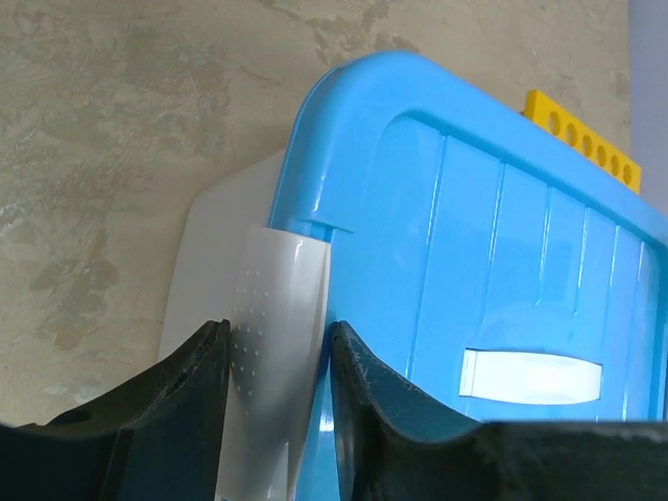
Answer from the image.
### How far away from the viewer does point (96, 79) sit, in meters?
About 0.26 meters from the camera.

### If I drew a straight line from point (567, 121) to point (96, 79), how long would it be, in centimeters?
I get 40 centimeters.

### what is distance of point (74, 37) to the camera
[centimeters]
Its depth is about 26 centimeters.

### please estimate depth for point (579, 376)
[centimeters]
Its depth is about 26 centimeters.

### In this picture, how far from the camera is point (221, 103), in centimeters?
It's roughly 32 centimeters from the lens.

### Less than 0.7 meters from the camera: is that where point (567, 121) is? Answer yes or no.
yes

